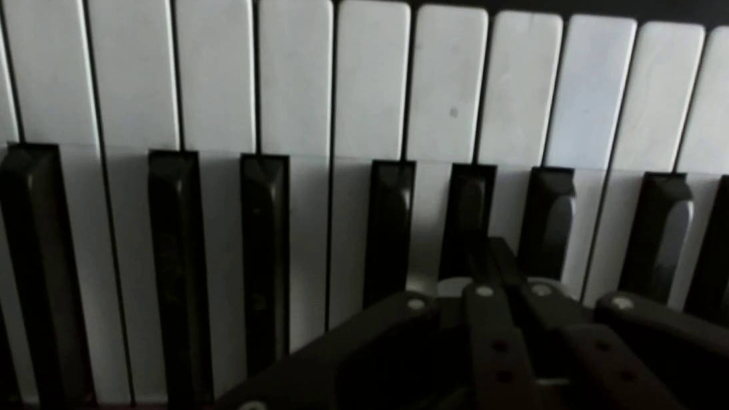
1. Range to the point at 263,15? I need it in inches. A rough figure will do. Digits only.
6
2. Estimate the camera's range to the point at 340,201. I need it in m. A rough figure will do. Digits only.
0.16
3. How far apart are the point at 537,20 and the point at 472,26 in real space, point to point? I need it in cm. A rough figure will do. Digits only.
2
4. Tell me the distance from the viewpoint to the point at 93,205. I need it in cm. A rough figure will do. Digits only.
16
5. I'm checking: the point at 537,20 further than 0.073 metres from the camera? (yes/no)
Yes
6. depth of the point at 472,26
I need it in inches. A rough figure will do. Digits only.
6
